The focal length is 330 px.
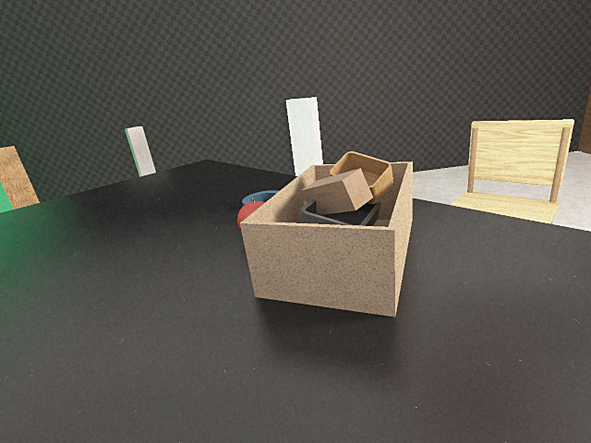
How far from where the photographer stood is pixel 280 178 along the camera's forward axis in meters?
1.083

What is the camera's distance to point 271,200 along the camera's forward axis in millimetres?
511

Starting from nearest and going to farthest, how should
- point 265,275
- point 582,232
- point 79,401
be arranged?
1. point 79,401
2. point 265,275
3. point 582,232

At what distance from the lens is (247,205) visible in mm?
655

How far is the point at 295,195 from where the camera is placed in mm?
594

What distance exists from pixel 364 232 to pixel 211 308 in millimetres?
250

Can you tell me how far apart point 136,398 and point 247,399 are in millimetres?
122

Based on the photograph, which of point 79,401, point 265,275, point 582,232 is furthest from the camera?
point 582,232

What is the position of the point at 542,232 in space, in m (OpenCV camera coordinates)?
(0.417, 0.018, 0.557)

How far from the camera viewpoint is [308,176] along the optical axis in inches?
25.82

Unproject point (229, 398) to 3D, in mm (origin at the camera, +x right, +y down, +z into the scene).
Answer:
(-67, 179, 333)

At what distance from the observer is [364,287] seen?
41.1 cm

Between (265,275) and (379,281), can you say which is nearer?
(379,281)

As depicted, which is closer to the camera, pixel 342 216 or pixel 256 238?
pixel 256 238

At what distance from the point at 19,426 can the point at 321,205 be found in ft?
1.491

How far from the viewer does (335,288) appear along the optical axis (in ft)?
1.403

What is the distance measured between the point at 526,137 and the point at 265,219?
1.662 m

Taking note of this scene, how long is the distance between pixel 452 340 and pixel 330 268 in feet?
0.520

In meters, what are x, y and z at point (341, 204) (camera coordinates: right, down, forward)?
(0.071, -0.027, 0.513)

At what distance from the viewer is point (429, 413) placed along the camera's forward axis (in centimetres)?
29.2

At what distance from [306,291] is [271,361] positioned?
108 mm

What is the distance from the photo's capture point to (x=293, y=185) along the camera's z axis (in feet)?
1.918
